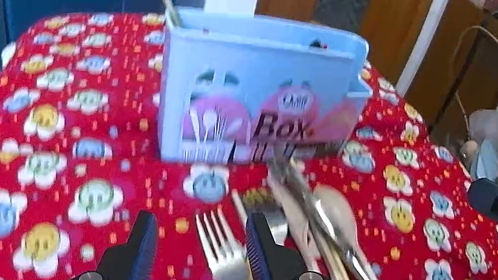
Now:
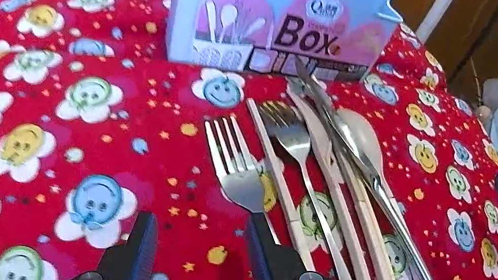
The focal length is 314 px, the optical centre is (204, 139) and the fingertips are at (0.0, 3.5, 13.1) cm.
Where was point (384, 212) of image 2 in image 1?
[358, 278]
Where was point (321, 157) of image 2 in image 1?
[298, 238]
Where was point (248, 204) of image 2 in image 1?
out of view
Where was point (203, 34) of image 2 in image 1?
[189, 137]
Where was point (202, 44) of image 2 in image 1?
[189, 146]
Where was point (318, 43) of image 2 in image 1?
[293, 131]
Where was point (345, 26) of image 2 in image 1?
[317, 112]
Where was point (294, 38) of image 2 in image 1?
[270, 130]
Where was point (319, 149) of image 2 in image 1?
[296, 231]
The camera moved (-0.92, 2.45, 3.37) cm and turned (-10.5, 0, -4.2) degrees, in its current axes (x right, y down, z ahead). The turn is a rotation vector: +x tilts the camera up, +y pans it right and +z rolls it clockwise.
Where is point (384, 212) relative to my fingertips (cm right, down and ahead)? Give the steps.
In image 1: (358, 278)
Lens distortion: significant, but it mostly cancels in the depth
Without the rotation = (358, 278) rotated by (10.5, 0, 4.2) degrees = (340, 224)
Shift in x = 340 - 384 = -44 px
Pixels from centre = 340 - 204 = 136 px
Depth = (focal length · move right - pixels from centre · move ahead) / shift = (314 · (-0.92) - 136 · 3.37) / (-44) = (-288.88 - 458.32) / (-44) = -747.2 / (-44) = 17.0 cm
Right of the camera ≈ 11.3 cm
Down from the camera ≈ 4.6 cm
Offset = (right, down, depth) - fingertips = (11.3, 4.6, 17.0) - (0.0, 3.5, 13.1) = (11.3, 1.1, 3.9) cm
Between the fingers? no
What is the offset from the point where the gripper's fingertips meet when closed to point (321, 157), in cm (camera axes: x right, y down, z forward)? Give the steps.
In image 1: (298, 238)
Lens distortion: small
Without the rotation = (298, 238) rotated by (10.5, 0, 4.2) degrees = (289, 184)
Shift in x = 289 - 321 = -32 px
Pixels from centre = 289 - 204 = 85 px
Depth = (focal length · move right - pixels from centre · move ahead) / shift = (314 · (-0.92) - 85 · 3.37) / (-32) = (-288.88 - 286.45) / (-32) = -575.33 / (-32) = 18.0 cm
Right of the camera ≈ 7.1 cm
Down from the camera ≈ 1.1 cm
Offset = (right, down, depth) - fingertips = (7.1, 1.1, 18.0) - (0.0, 3.5, 13.1) = (7.1, -2.4, 4.9) cm
Between the fingers? no
